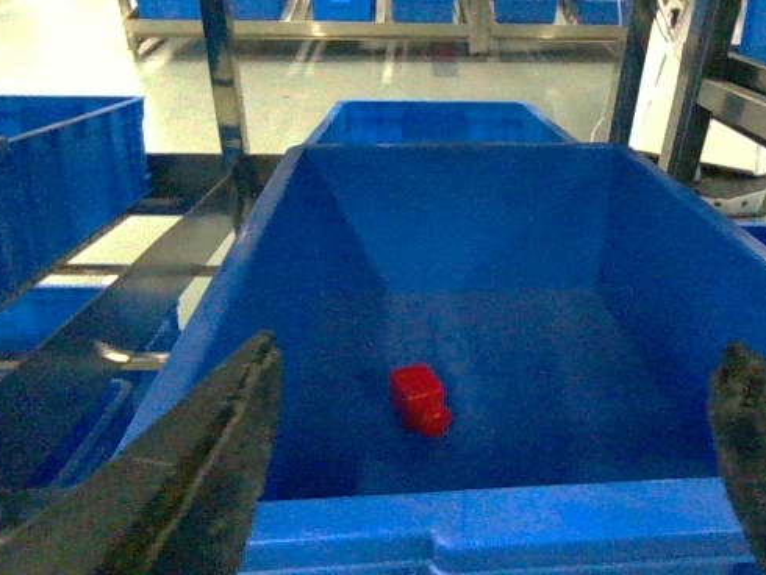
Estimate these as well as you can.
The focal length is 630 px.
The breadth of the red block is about 41 millimeters.
